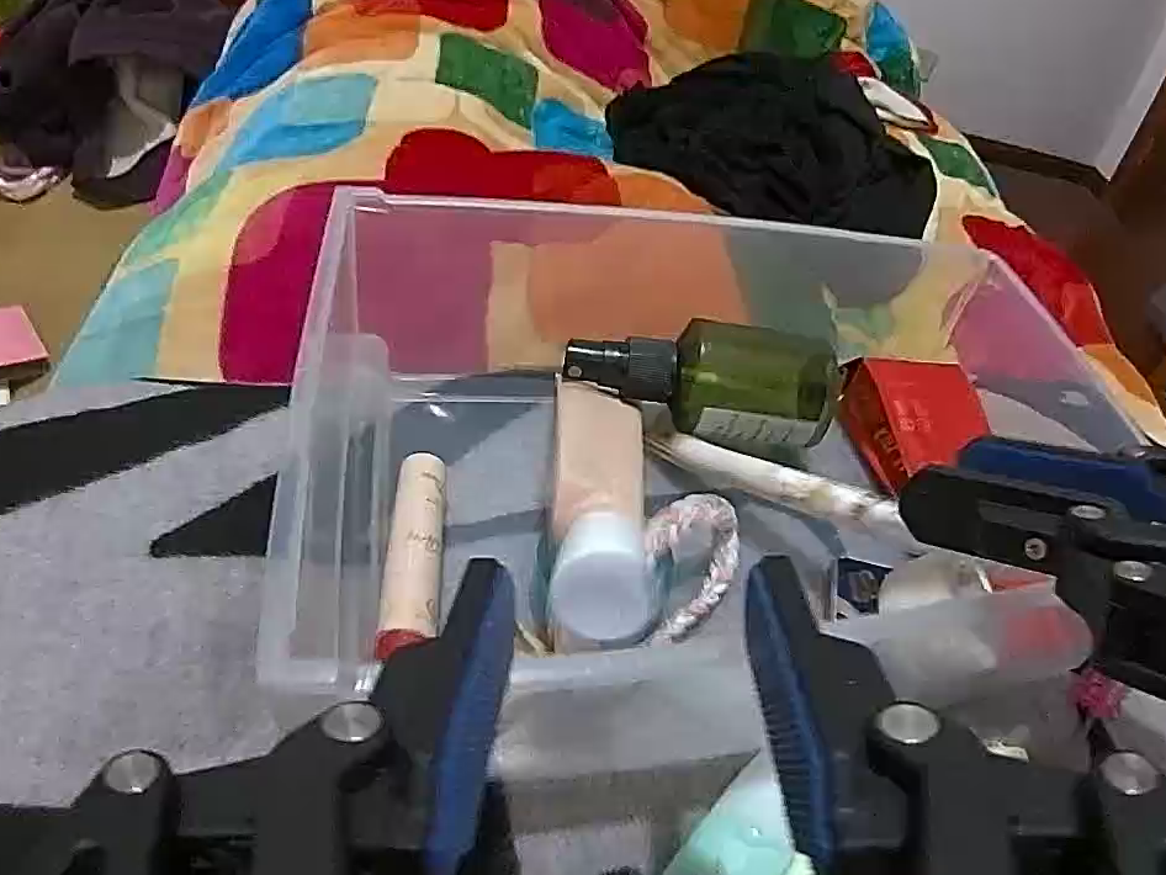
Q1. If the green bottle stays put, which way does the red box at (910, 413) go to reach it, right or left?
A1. left

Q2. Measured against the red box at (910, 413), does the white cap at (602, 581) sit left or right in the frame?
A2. left

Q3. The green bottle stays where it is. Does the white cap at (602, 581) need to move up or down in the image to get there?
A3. up

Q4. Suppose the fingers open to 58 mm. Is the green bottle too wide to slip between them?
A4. No.

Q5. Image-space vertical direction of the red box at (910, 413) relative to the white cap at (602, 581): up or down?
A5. up

